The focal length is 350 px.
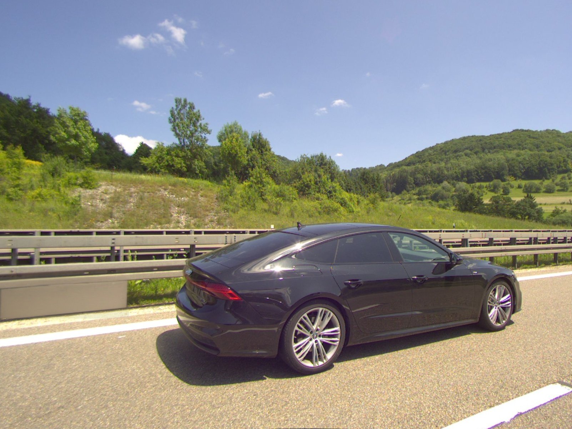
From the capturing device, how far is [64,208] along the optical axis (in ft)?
86.0

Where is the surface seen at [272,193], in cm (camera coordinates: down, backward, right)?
(-221, -3814, -145)

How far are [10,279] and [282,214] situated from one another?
28.9 metres

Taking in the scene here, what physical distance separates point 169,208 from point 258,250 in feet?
93.5

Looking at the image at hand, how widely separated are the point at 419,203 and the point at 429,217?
476 centimetres

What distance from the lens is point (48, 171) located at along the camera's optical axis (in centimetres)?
3108

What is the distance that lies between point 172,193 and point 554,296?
3158 centimetres

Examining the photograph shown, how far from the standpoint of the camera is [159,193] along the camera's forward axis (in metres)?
33.0

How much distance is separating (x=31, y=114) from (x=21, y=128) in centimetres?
382

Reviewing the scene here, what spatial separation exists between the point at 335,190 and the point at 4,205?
29.0 metres

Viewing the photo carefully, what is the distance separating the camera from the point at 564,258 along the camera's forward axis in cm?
1297

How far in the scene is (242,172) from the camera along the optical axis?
177 ft

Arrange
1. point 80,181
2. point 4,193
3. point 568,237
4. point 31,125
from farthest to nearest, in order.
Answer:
point 31,125 → point 80,181 → point 4,193 → point 568,237

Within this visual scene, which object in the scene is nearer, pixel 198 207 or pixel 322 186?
pixel 198 207

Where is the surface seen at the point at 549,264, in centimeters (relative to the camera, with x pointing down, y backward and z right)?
(166, -1167, 921)

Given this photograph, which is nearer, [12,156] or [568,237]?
[568,237]

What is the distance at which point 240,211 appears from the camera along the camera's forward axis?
32381 mm

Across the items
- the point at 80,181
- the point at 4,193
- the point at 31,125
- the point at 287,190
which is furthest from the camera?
the point at 31,125

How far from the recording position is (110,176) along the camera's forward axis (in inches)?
1338

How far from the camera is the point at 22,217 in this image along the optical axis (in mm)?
24515

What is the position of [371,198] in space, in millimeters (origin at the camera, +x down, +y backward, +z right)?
(-1819, -42542, 10567)

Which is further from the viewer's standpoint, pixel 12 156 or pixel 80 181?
pixel 80 181

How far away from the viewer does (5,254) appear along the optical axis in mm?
6798
